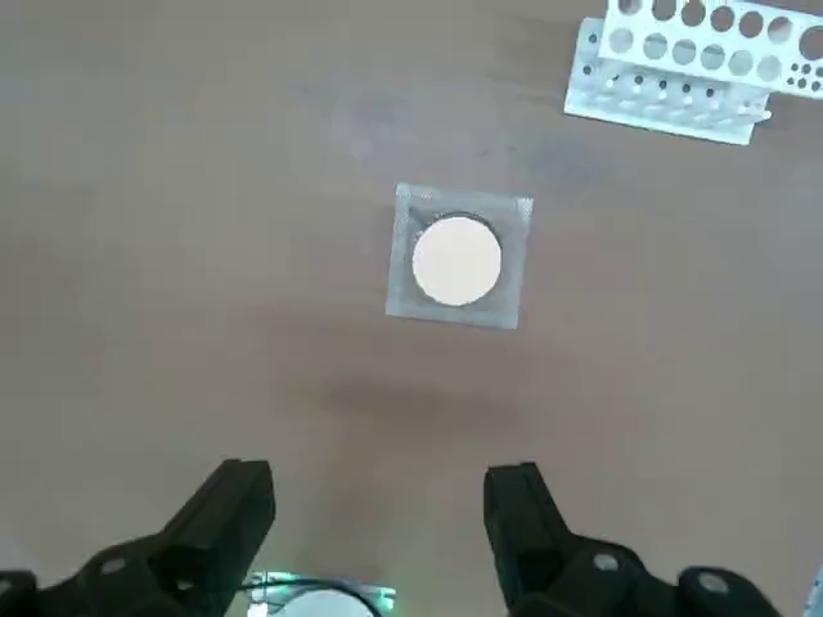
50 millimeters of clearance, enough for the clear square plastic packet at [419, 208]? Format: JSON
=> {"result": false}
